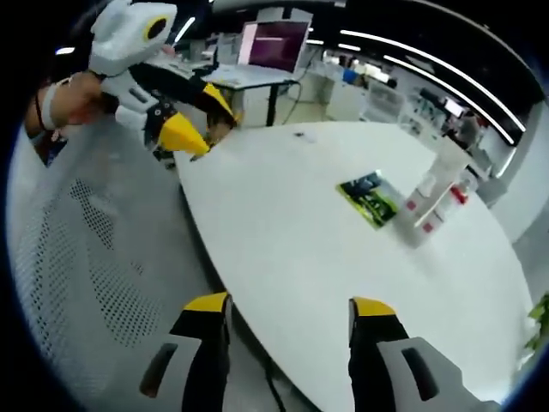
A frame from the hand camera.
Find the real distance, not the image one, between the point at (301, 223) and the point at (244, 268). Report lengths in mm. Between the point at (301, 223) and the point at (244, 268), the distance is 108 mm.
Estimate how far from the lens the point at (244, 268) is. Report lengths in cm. The distance between the lens and the point at (244, 268) is 21.3 cm.
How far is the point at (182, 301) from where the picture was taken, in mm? The point at (182, 301) sits 167 mm from the camera.
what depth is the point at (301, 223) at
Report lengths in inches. The point at (301, 223) has a depth from the camera of 10.7 in.
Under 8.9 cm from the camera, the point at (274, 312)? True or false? False.
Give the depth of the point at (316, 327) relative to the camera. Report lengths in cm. In camera coordinates, the point at (316, 327) has a depth of 17.6 cm.
